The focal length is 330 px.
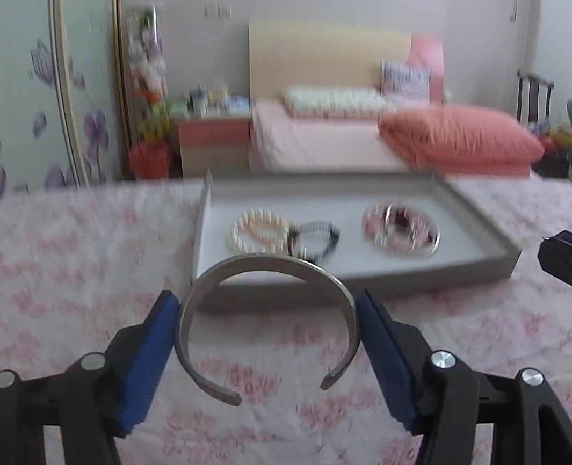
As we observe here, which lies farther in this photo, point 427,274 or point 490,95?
point 490,95

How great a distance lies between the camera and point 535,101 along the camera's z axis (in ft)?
6.424

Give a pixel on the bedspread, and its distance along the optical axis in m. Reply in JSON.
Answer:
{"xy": [56, 294], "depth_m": 0.255}

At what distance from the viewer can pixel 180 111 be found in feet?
6.050

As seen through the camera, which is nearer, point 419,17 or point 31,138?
point 31,138

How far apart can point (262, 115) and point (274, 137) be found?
0.368 m

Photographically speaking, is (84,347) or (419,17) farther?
(419,17)

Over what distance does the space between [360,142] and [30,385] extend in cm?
159.9

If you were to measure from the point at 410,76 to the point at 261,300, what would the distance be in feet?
7.497

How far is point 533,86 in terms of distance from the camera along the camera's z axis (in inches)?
74.87

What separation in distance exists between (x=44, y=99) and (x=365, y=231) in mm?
1363

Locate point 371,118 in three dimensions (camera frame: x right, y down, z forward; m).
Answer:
(0.510, -0.659, 1.812)

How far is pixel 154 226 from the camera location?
359 mm

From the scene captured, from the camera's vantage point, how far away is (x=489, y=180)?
52.1 centimetres

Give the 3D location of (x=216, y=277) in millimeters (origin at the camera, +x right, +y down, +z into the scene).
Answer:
(-28, 18, 129)

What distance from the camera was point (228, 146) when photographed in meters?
1.938

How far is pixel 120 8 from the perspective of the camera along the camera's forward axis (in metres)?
1.598

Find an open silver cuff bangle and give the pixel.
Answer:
[268, 321]

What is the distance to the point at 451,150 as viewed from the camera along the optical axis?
1154 mm
